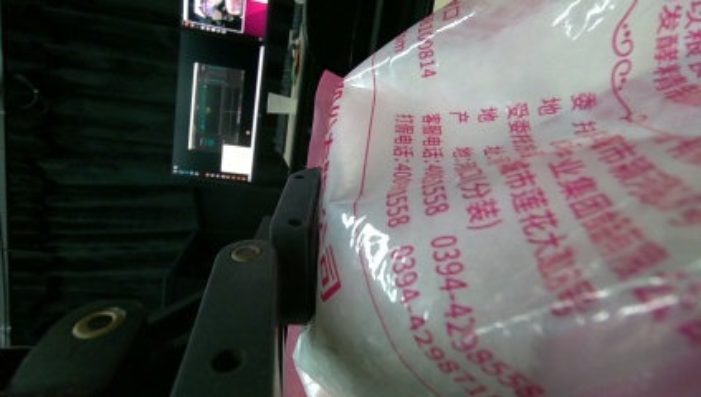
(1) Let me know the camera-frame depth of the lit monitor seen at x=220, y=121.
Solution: 172.6 centimetres
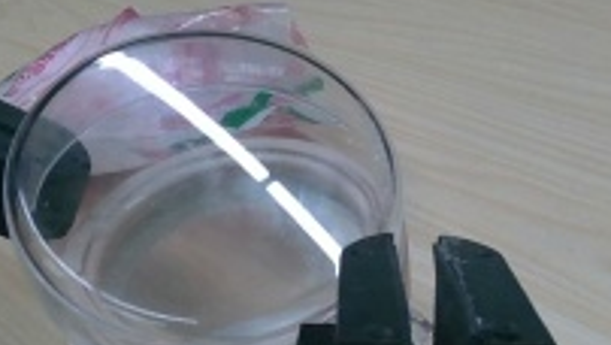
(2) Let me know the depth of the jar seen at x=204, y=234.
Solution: 14.6 centimetres
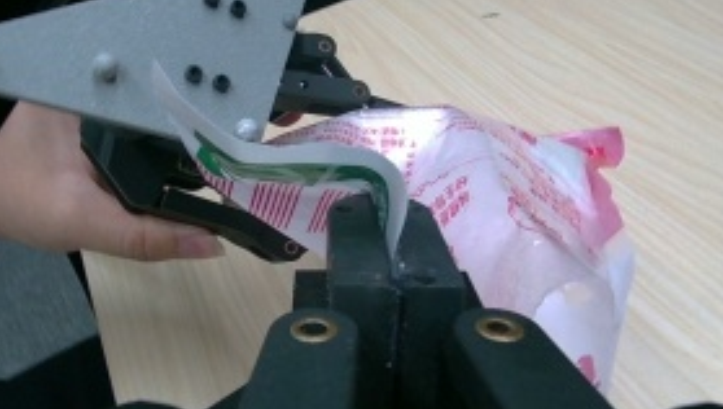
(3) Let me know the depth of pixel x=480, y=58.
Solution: 45.4 centimetres
